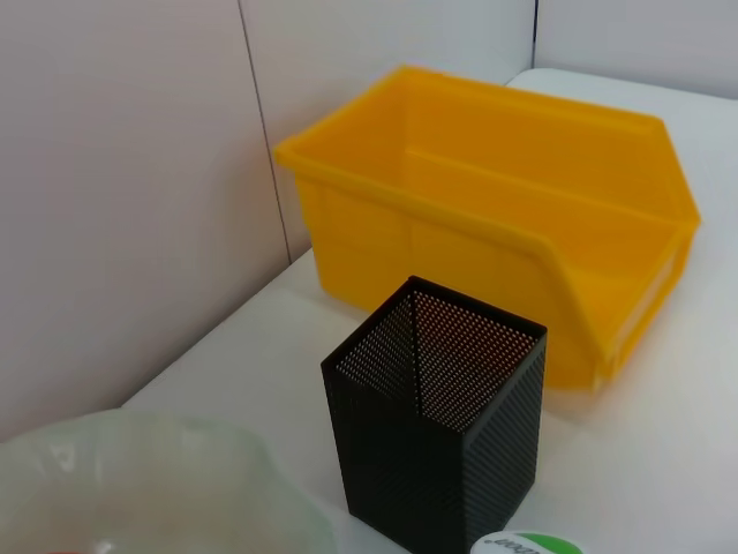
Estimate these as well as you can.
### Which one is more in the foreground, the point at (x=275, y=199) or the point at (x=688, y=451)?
The point at (x=688, y=451)

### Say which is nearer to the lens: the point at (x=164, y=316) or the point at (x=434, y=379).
The point at (x=434, y=379)

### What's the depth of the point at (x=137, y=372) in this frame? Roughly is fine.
456 millimeters

